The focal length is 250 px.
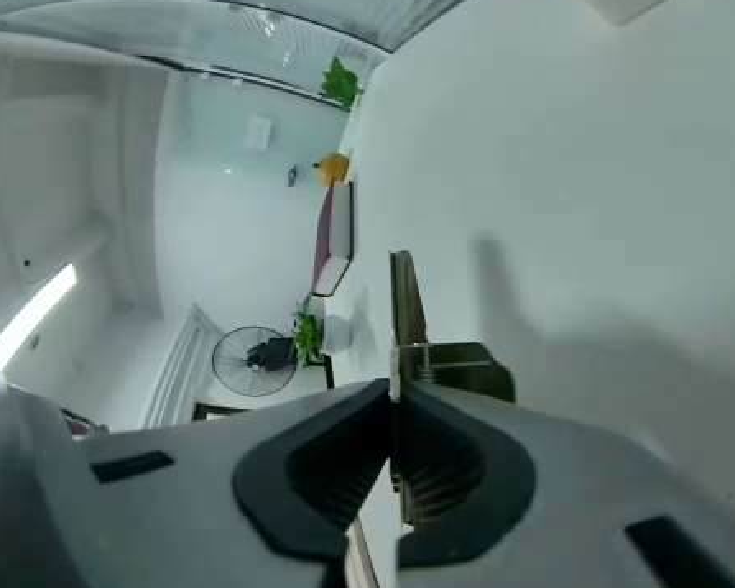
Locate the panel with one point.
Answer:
(403,306)

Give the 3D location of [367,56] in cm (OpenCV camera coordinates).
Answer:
(-1.3, -63.8, 49.6)

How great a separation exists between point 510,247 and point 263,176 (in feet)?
8.085

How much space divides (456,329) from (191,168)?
2.689 m

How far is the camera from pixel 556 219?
120mm

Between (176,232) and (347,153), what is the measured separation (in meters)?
2.507

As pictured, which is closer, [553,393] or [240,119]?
[553,393]

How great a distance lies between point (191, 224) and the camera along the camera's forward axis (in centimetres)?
221.7

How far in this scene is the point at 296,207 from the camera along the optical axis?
236.2cm

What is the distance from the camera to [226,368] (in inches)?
84.18

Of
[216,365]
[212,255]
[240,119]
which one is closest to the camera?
[240,119]

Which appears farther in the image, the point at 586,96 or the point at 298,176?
the point at 298,176

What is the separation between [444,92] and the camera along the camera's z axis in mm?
230

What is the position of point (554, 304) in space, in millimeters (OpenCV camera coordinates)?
(108, 9, 122)

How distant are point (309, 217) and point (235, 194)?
0.766 metres

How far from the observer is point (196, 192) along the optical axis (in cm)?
204.6

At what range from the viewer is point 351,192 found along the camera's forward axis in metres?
0.556

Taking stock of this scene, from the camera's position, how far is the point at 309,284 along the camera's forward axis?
298.6 cm
